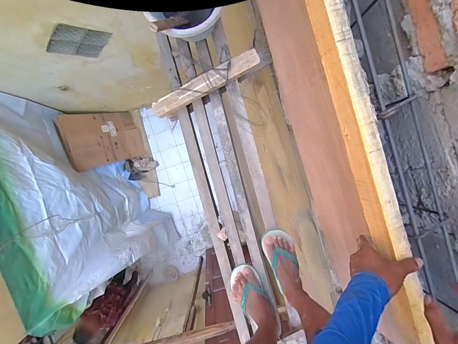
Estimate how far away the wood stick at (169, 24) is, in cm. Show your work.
Edge pixels: (150, 28), (185, 19)
Real size ≈ 11.0 cm
Size in the image = √((185 - 150)² + (28 - 19)²) = 36 px
Focal length ≈ 240 px
Distance from the camera = focal length · real size / size in the image = 240 · 11.0 / 36 = 73.3 cm
